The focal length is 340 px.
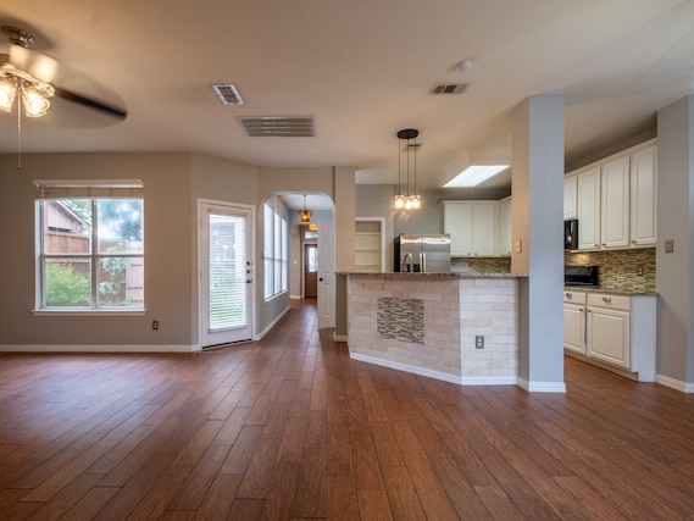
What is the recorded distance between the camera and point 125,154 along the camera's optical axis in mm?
4430

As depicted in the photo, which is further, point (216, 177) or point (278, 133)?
point (216, 177)

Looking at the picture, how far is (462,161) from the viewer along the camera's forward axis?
469 cm

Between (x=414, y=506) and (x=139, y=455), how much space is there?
1.63 metres

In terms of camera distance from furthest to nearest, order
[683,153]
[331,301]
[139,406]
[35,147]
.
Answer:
1. [331,301]
2. [35,147]
3. [683,153]
4. [139,406]

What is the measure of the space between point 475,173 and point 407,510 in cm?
454

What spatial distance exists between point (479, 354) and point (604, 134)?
2999 millimetres

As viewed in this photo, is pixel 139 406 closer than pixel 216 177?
Yes

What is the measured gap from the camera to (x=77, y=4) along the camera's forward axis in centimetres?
186

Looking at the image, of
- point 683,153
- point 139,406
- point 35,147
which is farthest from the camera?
point 35,147

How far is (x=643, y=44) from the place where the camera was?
2424mm

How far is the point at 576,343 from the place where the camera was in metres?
4.23

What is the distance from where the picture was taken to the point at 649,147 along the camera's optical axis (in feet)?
11.9

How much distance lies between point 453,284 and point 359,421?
5.29ft

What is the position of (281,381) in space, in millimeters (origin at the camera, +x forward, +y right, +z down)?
(3347, -668, 1208)

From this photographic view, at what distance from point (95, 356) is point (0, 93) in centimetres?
321

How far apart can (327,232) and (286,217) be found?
2.66 meters

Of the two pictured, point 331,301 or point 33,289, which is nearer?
point 33,289

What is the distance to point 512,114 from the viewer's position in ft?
11.3

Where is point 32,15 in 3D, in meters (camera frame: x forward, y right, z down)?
(1.92, -1.89, -1.47)

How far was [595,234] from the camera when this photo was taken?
4.32 m

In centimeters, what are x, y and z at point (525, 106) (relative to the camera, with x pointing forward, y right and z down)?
(323, 164, -142)

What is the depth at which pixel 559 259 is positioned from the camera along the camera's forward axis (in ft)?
10.5
